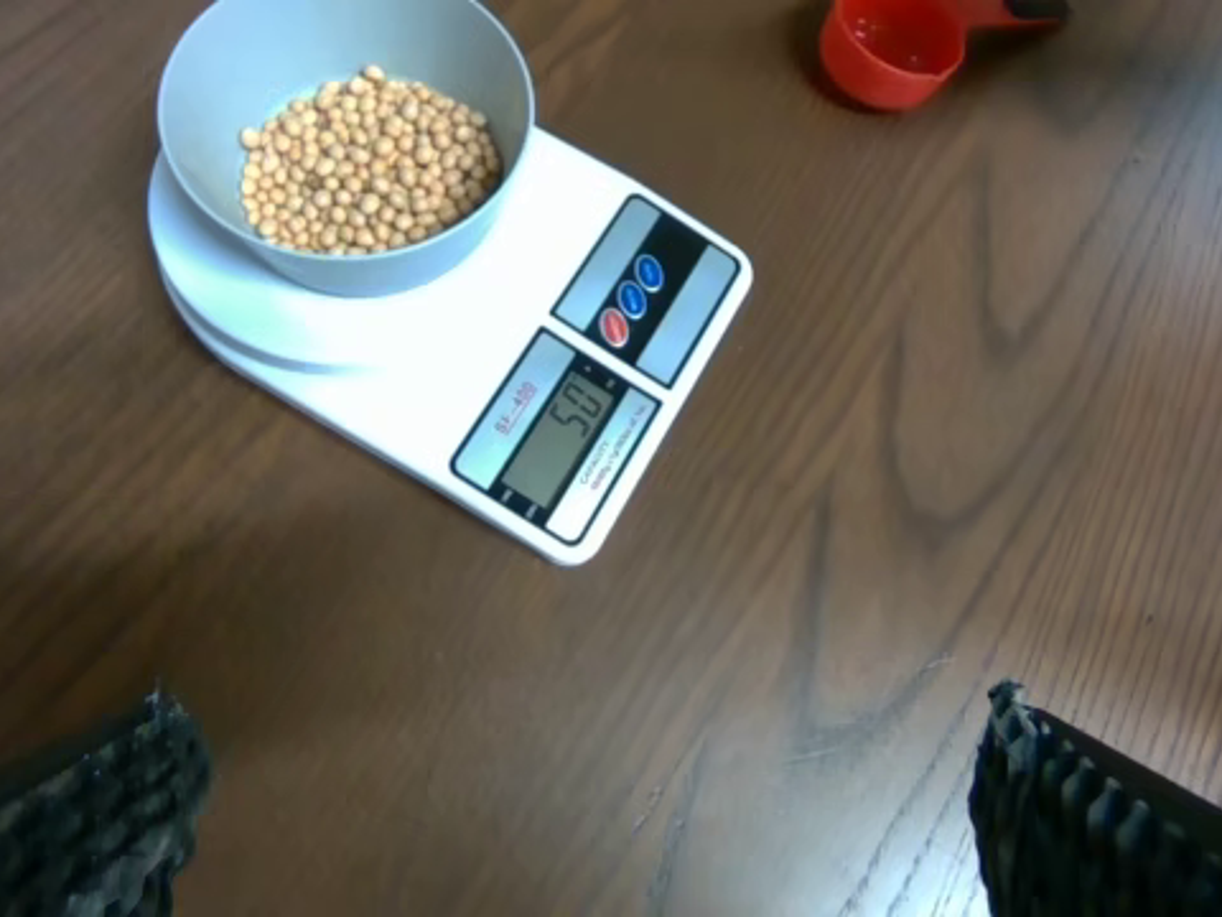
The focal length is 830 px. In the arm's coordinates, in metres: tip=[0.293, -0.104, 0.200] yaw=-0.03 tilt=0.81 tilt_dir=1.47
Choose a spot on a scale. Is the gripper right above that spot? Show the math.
Scale: pixel (507, 378)
Going straight down, the gripper lands at: (543, 760)
Error right in the picture ≈ -0.018 m
Error up in the picture ≈ 0.135 m
Picture right, in the arm's axes = (cos(yaw), sin(yaw)) = (cos(-0.03), sin(-0.03)) = (1.000, -0.030)
Picture up, in the arm's axes = (-sin(yaw), cos(yaw)) = (0.030, 1.000)
Move = error right * picture right + error up * picture up = -0.018 * (1.000, -0.030) + 0.135 * (0.030, 1.000) = (-0.014, 0.136) m
Goal = tip + move = (0.293, -0.104) + (-0.014, 0.136) = (0.279, 0.032) m
Length of the move = sqrt((-0.014)^2 + 0.136^2) = 0.137 m
Lined up (within 0.02 m)? 0.137 >= 0.02, so no
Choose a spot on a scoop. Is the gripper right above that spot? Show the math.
Scoop: pixel (905, 52)
Going straight down, the gripper lands at: (543, 760)
Error right in the picture ≈ 0.165 m
Error up in the picture ≈ 0.328 m
Picture right, in the arm's axes = (cos(yaw), sin(yaw)) = (cos(-0.03), sin(-0.03)) = (1.000, -0.030)
Picture up, in the arm's axes = (-sin(yaw), cos(yaw)) = (0.030, 1.000)
Move = error right * picture right + error up * picture up = 0.165 * (1.000, -0.030) + 0.328 * (0.030, 1.000) = (0.175, 0.323) m
Goal = tip + move = (0.293, -0.104) + (0.175, 0.323) = (0.468, 0.219) m
Length of the move = sqrt(0.175^2 + 0.323^2) = 0.367 m
Lined up (within 0.02 m)? 0.367 >= 0.02, so no
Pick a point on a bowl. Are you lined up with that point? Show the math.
Bowl: pixel (266, 49)
Going straight down, the gripper lands at: (543, 760)
Error right in the picture ≈ -0.110 m
Error up in the picture ≈ 0.238 m
Picture right, in the arm's axes = (cos(yaw), sin(yaw)) = (cos(-0.03), sin(-0.03)) = (1.000, -0.030)
Picture up, in the arm's axes = (-sin(yaw), cos(yaw)) = (0.030, 1.000)
Move = error right * picture right + error up * picture up = -0.110 * (1.000, -0.030) + 0.238 * (0.030, 1.000) = (-0.103, 0.241) m
Goal = tip + move = (0.293, -0.104) + (-0.103, 0.241) = (0.190, 0.137) m
Length of the move = sqrt((-0.103)^2 + 0.241^2) = 0.262 m
Lined up (within 0.02 m)? 0.262 >= 0.02, so no
